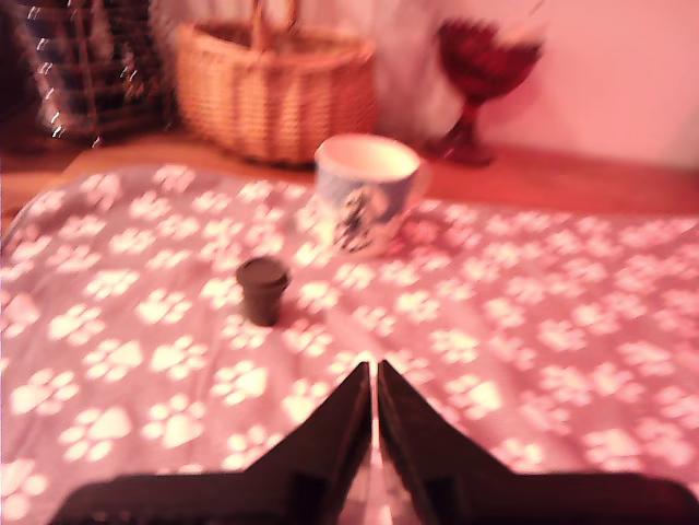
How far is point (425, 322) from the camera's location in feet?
1.200

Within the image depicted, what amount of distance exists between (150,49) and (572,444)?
55.5 centimetres

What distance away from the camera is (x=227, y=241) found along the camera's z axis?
415mm

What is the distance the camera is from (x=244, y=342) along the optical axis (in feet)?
1.066

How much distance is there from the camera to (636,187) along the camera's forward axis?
0.646 m

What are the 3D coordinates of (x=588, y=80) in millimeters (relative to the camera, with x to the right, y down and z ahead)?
(315, -250, 664)

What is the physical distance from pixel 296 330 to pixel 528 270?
8.82 inches

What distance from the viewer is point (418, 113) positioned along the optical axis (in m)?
0.687

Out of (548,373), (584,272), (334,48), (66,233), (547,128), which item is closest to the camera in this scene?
(548,373)

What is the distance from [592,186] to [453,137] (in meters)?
0.186

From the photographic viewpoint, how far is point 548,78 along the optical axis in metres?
0.662

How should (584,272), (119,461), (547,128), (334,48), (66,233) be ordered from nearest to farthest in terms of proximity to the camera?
(119,461) < (66,233) < (584,272) < (334,48) < (547,128)

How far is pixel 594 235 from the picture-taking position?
512mm

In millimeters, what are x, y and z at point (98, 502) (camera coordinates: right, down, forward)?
(-29, 27, 56)

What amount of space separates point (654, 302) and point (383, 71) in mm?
428

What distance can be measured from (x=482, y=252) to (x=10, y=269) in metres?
0.377

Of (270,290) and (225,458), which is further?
(270,290)

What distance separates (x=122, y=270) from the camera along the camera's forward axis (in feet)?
1.201

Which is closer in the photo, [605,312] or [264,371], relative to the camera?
[264,371]

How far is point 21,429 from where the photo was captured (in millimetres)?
255

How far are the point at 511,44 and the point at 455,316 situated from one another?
34.1 cm

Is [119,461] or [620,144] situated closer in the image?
[119,461]

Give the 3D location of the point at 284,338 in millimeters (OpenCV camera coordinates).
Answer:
(-46, 48, 332)
